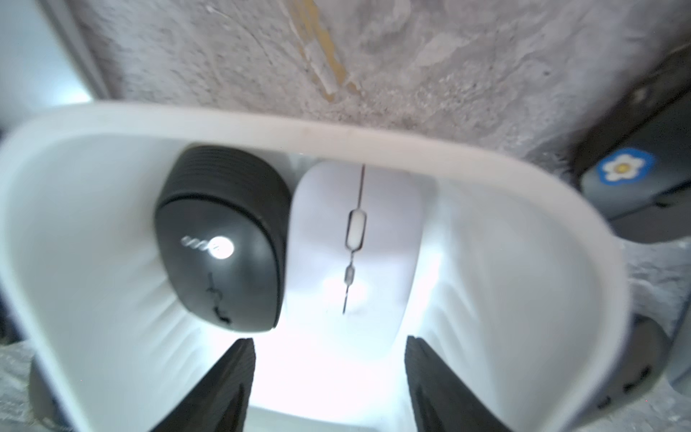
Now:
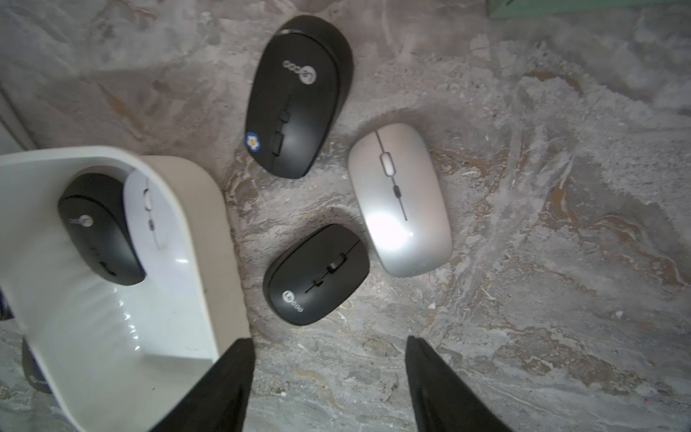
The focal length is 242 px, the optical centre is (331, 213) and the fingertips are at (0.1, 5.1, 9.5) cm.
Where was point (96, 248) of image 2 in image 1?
[221, 290]
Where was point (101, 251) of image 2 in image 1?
[225, 294]
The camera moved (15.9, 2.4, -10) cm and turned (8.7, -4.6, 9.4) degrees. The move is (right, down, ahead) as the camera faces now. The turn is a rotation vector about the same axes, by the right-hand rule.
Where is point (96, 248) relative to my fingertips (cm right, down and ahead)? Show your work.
In image 1: (221, 290)
Lens distortion: small
With the camera's turn undone = (221, 290) rotated by (-8.7, 4.6, -9.4) degrees = (255, 346)
Parallax in x = 255 - 96 = 159 px
Pixels from centre = 255 - 331 = -76 px
Depth = (focal length · move right - pixels from centre · move ahead) / parallax = (242 · 15.9 - (-76) · (-10)) / 159 = (3847.8 - 760) / 159 = 3087.8 / 159 = 19.4 cm
Right of the camera = (x - centre x) · depth / focal length = (96 - 331) · 19.4 / 242 = -18.8 cm
Down from the camera = (y - centre y) · depth / focal length = (248 - 213) · 19.4 / 242 = 2.8 cm
Offset = (right, down, depth) - fingertips = (-18.8, 2.8, 19.4) - (0.1, 5.1, 9.5) = (-18.9, -2.3, 9.9) cm
Between the fingers? no
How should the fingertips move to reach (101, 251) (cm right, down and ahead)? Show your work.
In image 1: (225, 294)
Lens distortion: small
With the camera's turn undone = (225, 294) rotated by (-8.7, 4.6, -9.4) degrees = (259, 350)
Parallax in x = 259 - 101 = 158 px
Pixels from centre = 259 - 331 = -72 px
Depth = (focal length · move right - pixels from centre · move ahead) / parallax = (242 · 15.9 - (-72) · (-10)) / 158 = (3847.8 - 720) / 158 = 3127.8 / 158 = 19.8 cm
Right of the camera ≈ -18.9 cm
Down from the camera ≈ 2.9 cm
Offset = (right, down, depth) - fingertips = (-18.9, 2.9, 19.8) - (0.1, 5.1, 9.5) = (-19.0, -2.2, 10.3) cm
Between the fingers? no
